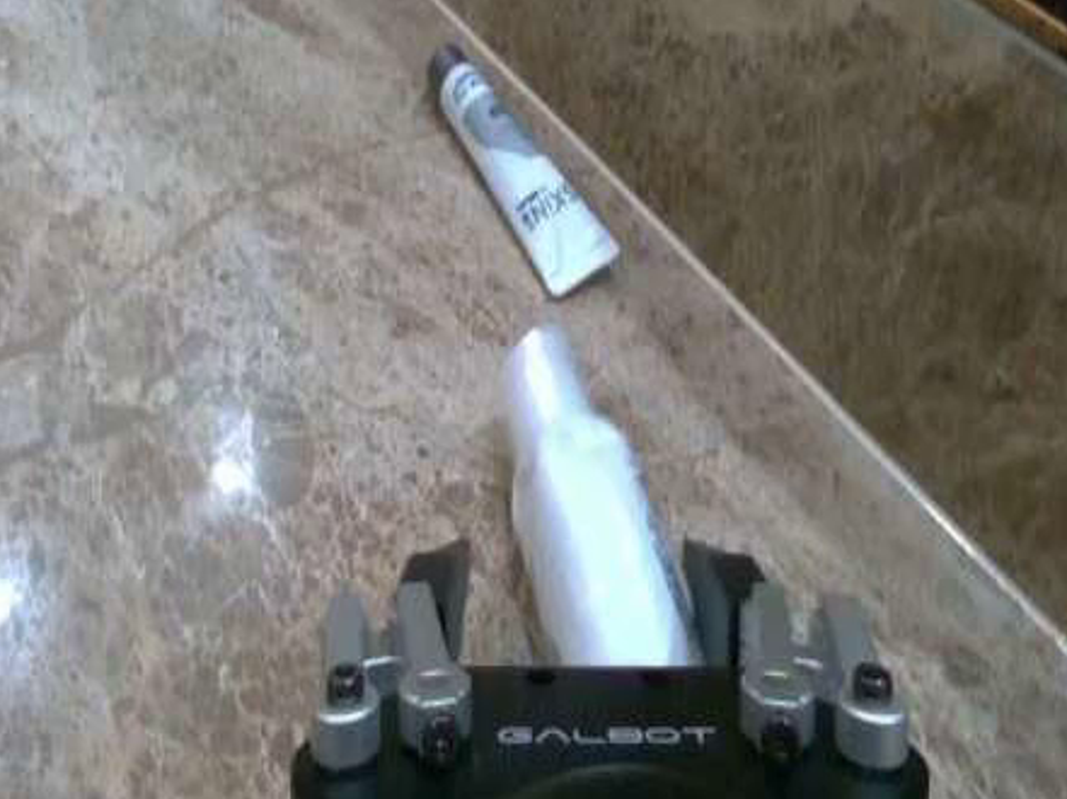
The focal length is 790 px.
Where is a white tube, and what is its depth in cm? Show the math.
Position in the image: (567, 245)
Opposite edges: (438, 51), (588, 276)
Size in pixels = √((588 - 438)² + (276 - 51)²) = 270 px
True size ≈ 11.3 cm
Depth = focal length · true size / size in pixels = 790 · 11.3 / 270 = 33.1 cm
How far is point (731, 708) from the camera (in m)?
0.129
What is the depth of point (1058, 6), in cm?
22.8
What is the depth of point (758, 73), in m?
0.303
